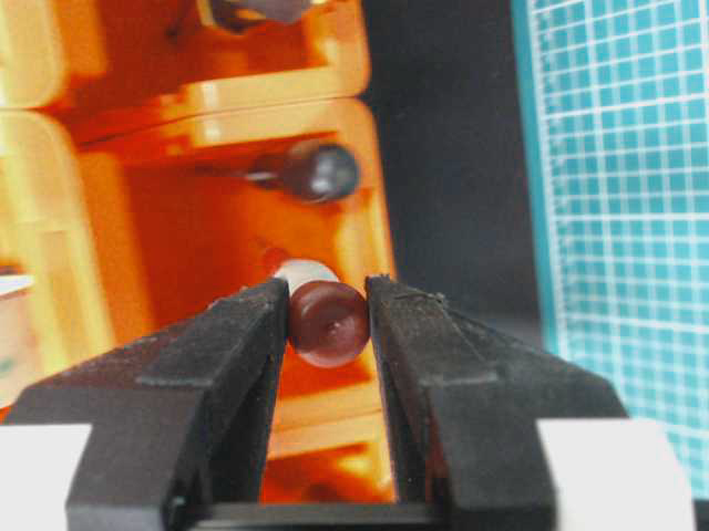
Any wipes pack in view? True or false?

false

